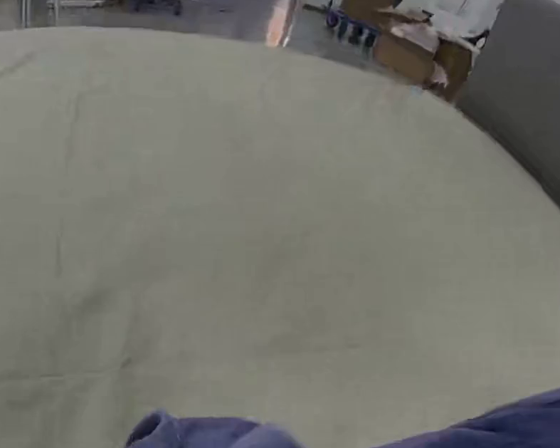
Could you work out the distance between the point at (237, 176) and the point at (506, 372)?
A. 364 mm
B. 193 mm
A. 364 mm
Could you work out the distance between the point at (331, 308) and the point at (72, 290)?
A. 119 mm
B. 217 mm
B. 217 mm
Could you work out the distance between the point at (342, 8) and the point at (275, 301)?
A. 3636 mm
B. 5597 mm
B. 5597 mm
The point at (237, 176) or the point at (275, 301), which one's closer?
A. the point at (275, 301)
B. the point at (237, 176)
A. the point at (275, 301)
Compared with the point at (342, 8), is the point at (409, 348) closer to the camera?
A. Yes
B. No
A. Yes
Which of these is closer to the viewer: the point at (72, 290) or the point at (506, 372)?
A. the point at (72, 290)
B. the point at (506, 372)
A. the point at (72, 290)
Does the point at (331, 308) lie beyond 200 mm of the camera?
A. Yes
B. No
A. Yes
